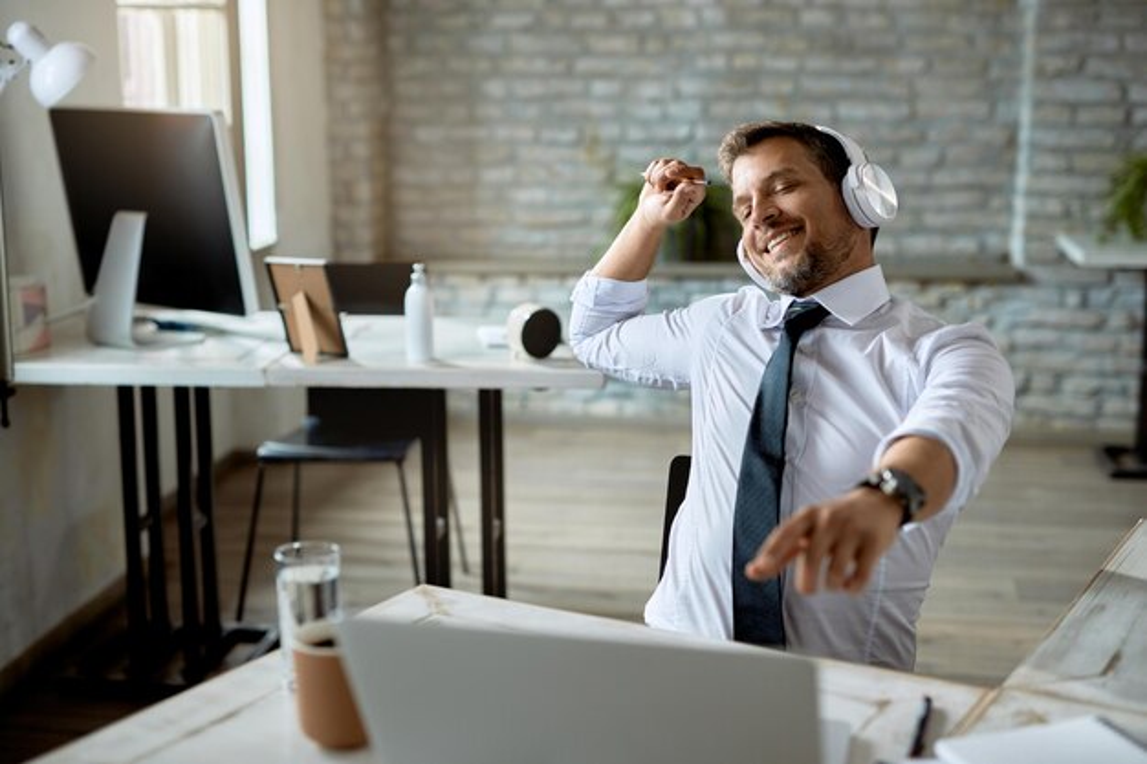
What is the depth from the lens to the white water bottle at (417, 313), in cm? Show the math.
Edges: (419, 262), (419, 364)
Actual span parallel to the image plane ≈ 22.6 cm
Apparent span = 364 - 262 = 102 px
Focal length ≈ 1470 px
Depth = focal length × actual span / apparent span = 1470 × 22.6 / 102 = 325.7 cm
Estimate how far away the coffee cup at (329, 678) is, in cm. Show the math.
Edges: (305, 624), (343, 751)
Actual span parallel to the image plane ≈ 12.5 cm
Apparent span = √((343 - 305)² + (751 - 624)²) = 133 px
Depth = focal length × actual span / apparent span = 1470 × 12.5 / 133 = 138.2 cm
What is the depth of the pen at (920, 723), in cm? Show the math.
Edges: (929, 695), (914, 757)
Actual span parallel to the image plane ≈ 6.2 cm
Apparent span = √((929 - 914)² + (757 - 695)²) = 64 px
Depth = focal length × actual span / apparent span = 1470 × 6.2 / 64 = 142.4 cm
